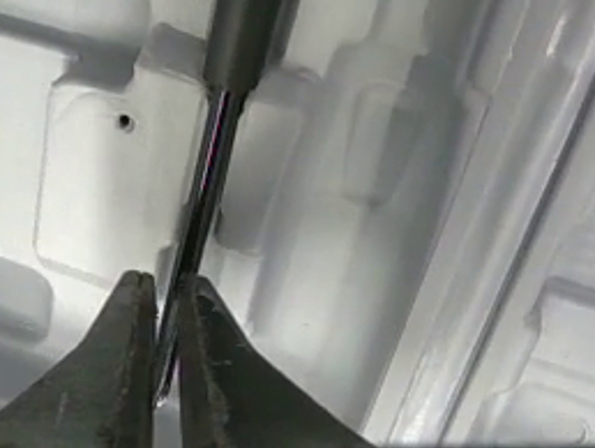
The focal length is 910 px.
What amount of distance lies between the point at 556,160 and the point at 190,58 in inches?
2.23

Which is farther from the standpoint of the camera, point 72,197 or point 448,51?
point 72,197

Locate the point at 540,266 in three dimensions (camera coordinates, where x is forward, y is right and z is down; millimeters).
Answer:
(149, 38, 7)

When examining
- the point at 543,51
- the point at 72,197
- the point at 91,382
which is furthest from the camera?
the point at 72,197

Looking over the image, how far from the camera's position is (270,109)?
139 millimetres

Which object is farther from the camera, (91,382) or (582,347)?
(582,347)

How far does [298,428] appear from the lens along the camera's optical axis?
8.7cm

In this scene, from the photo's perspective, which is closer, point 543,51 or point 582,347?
point 543,51

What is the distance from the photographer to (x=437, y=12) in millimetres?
129

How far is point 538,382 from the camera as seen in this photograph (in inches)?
6.57

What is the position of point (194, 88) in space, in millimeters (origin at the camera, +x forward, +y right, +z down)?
(140, -16, -21)

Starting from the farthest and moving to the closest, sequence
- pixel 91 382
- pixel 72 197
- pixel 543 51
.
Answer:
pixel 72 197
pixel 543 51
pixel 91 382

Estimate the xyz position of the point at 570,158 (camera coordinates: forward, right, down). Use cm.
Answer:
(13.6, 3.9, -1.0)

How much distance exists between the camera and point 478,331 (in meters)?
0.157

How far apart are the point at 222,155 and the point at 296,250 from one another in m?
0.024

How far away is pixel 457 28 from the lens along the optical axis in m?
0.128

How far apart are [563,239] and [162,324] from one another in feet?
0.218

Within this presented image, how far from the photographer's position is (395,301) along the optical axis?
15.7cm

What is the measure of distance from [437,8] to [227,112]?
3.4cm

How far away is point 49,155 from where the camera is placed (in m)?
0.152

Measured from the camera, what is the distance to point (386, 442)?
3.27 inches

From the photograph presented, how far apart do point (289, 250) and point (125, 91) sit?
0.128 ft

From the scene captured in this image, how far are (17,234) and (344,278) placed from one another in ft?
0.213
